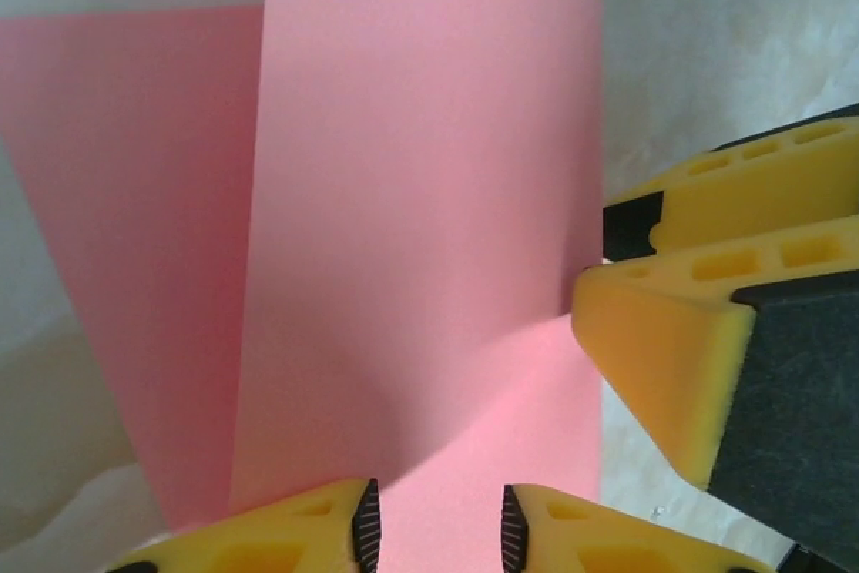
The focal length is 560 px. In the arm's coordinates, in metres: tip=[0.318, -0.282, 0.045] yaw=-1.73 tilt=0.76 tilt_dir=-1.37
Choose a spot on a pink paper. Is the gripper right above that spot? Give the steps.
Pink paper: pixel (126, 113)
Where the gripper would land: (388, 474)
Error right in the image: about -0.035 m
Error up in the image: about 0.063 m
Image right, in the arm's axes = (cos(yaw), sin(yaw)) = (cos(-1.73), sin(-1.73)) = (-0.159, -0.987)
Image up, in the arm's axes = (-sin(yaw), cos(yaw)) = (0.987, -0.159)
Move = error right * image right + error up * image up = -0.035 * (-0.159, -0.987) + 0.063 * (0.987, -0.159) = (0.068, 0.025) m
Goal = tip + move = (0.318, -0.282) + (0.068, 0.025) = (0.386, -0.257) m
Length of the move = sqrt(0.068^2 + 0.025^2) = 0.072 m
Lined up (within 0.02 m)? 0.072 >= 0.02, so no
